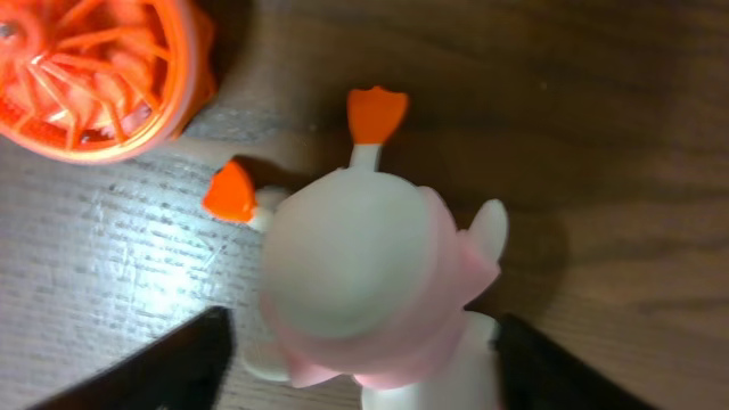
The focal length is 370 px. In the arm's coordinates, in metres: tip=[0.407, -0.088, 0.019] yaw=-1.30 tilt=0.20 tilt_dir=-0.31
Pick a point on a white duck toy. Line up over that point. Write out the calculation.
White duck toy: at (376, 271)
Where the gripper would land: (360, 339)
Offset right in the picture ≈ 0.002 m
Offset up in the picture ≈ 0.025 m
Picture right, in the arm's axes = (cos(yaw), sin(yaw)) = (cos(-1.30), sin(-1.30)) = (0.267, -0.964)
Picture up, in the arm's axes = (-sin(yaw), cos(yaw)) = (0.964, 0.267)
Move = offset right × picture right + offset up × picture up = 0.002 × (0.267, -0.964) + 0.025 × (0.964, 0.267) = (0.025, 0.005) m
Goal = tip + move = (0.407, -0.088) + (0.025, 0.005) = (0.432, -0.083) m
Distance to move = √(0.025² + 0.005²) = 0.025 m
Lined up to begin with (within 0.02 m)? 0.025 ≥ 0.02, so no
